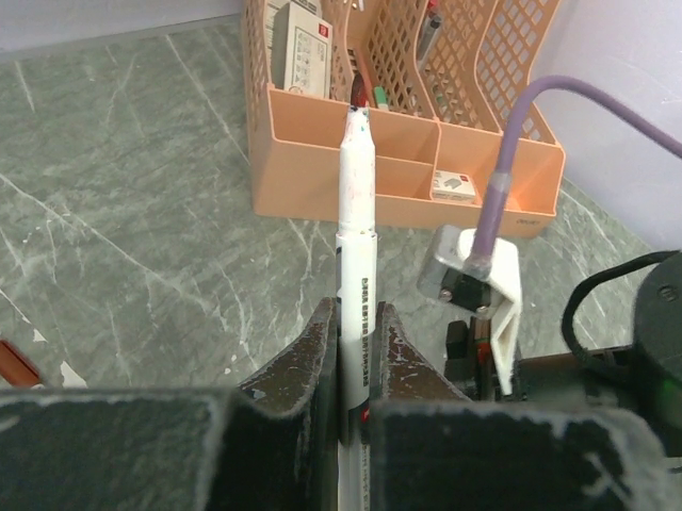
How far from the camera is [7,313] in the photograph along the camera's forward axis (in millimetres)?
308

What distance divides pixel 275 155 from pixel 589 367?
26.2cm

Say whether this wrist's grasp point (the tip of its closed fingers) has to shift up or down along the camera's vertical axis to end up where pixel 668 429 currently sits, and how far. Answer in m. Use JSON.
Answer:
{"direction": "down", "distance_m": 0.058}

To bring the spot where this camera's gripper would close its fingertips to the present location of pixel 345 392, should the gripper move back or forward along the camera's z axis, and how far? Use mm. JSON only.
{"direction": "back", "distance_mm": 53}

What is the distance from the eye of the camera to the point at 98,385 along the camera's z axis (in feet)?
0.98

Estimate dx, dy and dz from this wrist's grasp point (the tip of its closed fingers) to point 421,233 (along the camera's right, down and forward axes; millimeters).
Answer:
(76, -41, 320)

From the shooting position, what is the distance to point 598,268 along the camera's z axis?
1.735ft

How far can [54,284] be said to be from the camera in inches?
12.90

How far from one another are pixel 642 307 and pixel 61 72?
0.50m

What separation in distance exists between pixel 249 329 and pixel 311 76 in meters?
0.27

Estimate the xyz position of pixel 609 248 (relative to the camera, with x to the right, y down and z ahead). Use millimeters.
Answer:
(347, -9, 563)

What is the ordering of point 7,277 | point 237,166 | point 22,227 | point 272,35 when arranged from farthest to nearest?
point 272,35
point 237,166
point 22,227
point 7,277

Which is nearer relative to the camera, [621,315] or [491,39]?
[621,315]

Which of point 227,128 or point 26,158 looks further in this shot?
point 227,128

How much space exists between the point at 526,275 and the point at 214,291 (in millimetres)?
321

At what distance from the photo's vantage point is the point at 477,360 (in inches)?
9.04

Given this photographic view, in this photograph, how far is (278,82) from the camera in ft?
1.51

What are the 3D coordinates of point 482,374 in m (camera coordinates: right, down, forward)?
(0.071, 0.059, 0.224)

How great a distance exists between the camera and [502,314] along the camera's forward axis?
209 mm

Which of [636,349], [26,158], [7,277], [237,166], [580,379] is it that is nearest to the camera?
[636,349]

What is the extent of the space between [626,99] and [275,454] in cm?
69.6

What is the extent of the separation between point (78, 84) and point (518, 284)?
0.43 metres

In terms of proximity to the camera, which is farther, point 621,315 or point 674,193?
point 674,193

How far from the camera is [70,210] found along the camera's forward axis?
36.4 centimetres

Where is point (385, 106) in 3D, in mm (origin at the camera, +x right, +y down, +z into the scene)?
(53, -175, 540)

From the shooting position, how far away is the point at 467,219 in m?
0.47

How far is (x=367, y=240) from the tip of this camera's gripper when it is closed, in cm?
4.8
